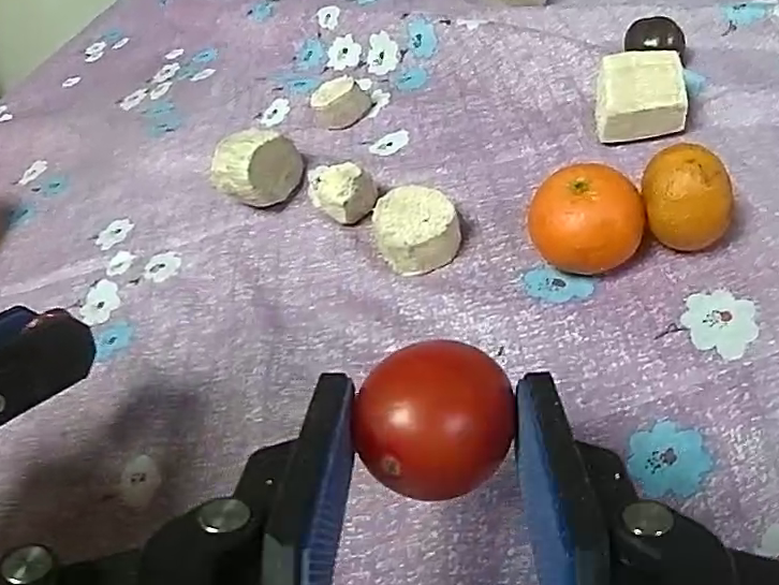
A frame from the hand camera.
Question: Assuming the camera doesn't move, which way should the orange fruit at column 584, row 215 be pushed sideways so it sits in the horizontal centre of the image?
A. left B. right
Answer: A

Question: Is the orange fruit at column 584, row 215 less than 0.09 m wide?
A. No B. Yes
Answer: B

Question: Going by the photo, to move the red tomato at column 435, row 413 to where the orange fruit at column 584, row 215 is, would you go right or left?
A. right B. left
Answer: A

Question: From the camera's point of view, does the red tomato at column 435, row 413 need to move closer or farther to get to the orange fruit at column 584, row 215?
A. farther B. closer
Answer: A

Question: To place the red tomato at column 435, row 413 at the orange fruit at column 584, row 215, would a person move it down or up in the picture?
A. up B. down
Answer: A

